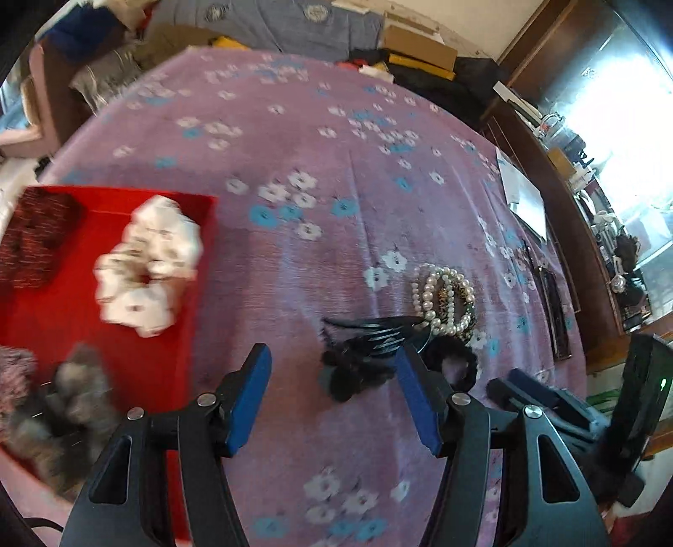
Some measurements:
depth to the white scrunchie at (145, 269): 14 centimeters
depth to the red tray at (139, 366): 13 centimeters
depth to the black scrunchie at (452, 364): 21 centimeters
depth to the pink flowered cloth at (320, 139): 28 centimeters
depth to the black hair comb at (370, 333): 19 centimeters
depth to the spot at pixel (520, 241): 35 centimeters
true distance the white scrunchie at (145, 269) to the black hair comb at (370, 333): 16 centimeters
depth at the spot at pixel (513, 111): 68 centimeters
